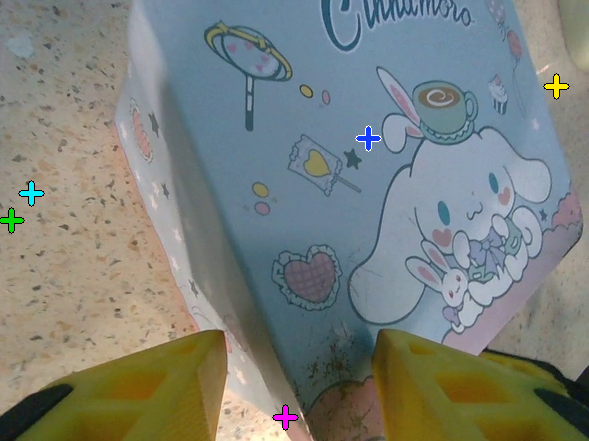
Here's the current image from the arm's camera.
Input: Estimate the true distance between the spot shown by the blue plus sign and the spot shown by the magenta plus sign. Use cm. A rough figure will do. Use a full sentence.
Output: The spot shown by the blue plus sign and the spot shown by the magenta plus sign are 8 centimeters apart.
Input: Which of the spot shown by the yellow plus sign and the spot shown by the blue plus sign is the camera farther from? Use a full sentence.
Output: Measured from the camera, the farther of the spot shown by the yellow plus sign and the spot shown by the blue plus sign is the spot shown by the yellow plus sign.
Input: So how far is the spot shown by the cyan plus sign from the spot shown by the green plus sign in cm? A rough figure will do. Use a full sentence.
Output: The 3D distance between the spot shown by the cyan plus sign and the spot shown by the green plus sign comes to 1 centimeter.
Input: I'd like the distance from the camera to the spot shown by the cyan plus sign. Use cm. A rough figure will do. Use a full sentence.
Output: The camera sees the spot shown by the cyan plus sign at a depth of 12 centimeters.
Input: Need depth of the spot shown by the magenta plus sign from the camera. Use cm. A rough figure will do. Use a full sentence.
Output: The distance from the camera to the spot shown by the magenta plus sign is 9 centimeters.
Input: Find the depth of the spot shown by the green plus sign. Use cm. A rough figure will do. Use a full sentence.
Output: The estimated depth of the spot shown by the green plus sign from the camera is 12 centimeters.
